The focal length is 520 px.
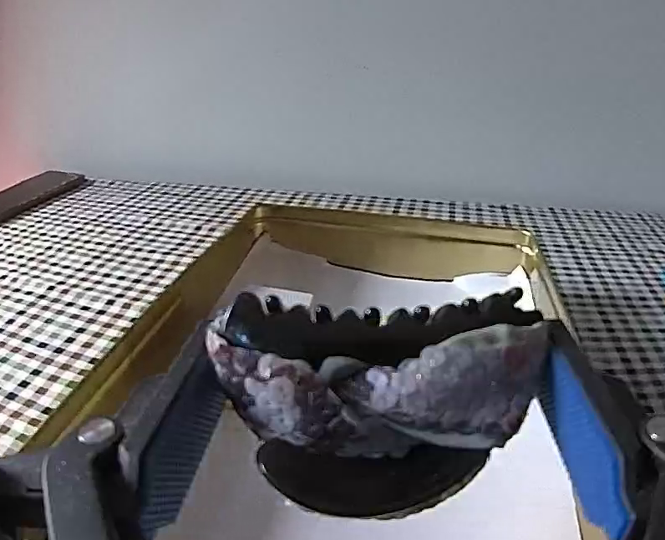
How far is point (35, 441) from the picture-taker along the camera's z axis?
14.7 cm

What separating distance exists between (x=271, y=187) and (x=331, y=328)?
0.49 m

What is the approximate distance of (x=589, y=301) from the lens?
0.34 m

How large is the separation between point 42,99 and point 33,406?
50.9cm

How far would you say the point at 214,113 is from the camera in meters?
0.55

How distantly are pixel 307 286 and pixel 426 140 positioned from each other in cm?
26.6

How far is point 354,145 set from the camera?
541mm

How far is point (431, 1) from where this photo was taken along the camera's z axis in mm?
461

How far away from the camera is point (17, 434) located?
0.21 meters

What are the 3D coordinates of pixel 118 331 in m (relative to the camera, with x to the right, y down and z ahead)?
(-0.133, 0.041, 0.297)

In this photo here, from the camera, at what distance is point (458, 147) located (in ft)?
1.72

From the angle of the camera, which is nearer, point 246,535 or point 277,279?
point 246,535

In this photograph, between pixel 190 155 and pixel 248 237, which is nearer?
pixel 248 237

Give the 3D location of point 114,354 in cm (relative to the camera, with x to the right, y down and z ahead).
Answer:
(-9.1, 3.8, 19.9)

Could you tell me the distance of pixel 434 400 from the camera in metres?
0.09

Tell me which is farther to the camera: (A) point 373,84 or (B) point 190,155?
(B) point 190,155

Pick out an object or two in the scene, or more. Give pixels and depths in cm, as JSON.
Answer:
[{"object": "phone", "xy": [19, 197], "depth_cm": 48.5}, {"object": "gold tin tray", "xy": [395, 222], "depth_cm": 34.7}]

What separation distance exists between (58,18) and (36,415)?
53.0 cm
